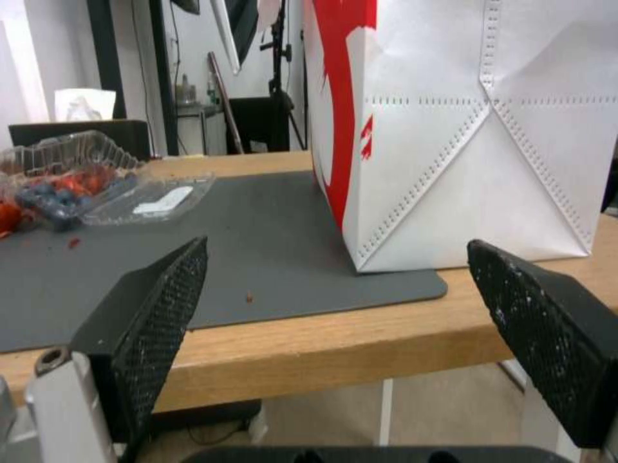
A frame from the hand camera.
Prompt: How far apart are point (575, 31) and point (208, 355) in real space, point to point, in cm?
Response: The distance is about 28.2 centimeters.

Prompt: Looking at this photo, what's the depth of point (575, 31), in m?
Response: Roughly 0.206 meters.

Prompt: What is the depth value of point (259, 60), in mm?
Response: Depth: 2527 millimeters.

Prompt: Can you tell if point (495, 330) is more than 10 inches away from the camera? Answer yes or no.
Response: no

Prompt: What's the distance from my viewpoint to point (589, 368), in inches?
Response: The camera is 2.7 inches from point (589, 368).

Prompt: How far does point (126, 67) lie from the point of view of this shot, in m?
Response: It's roughly 1.037 meters from the lens.

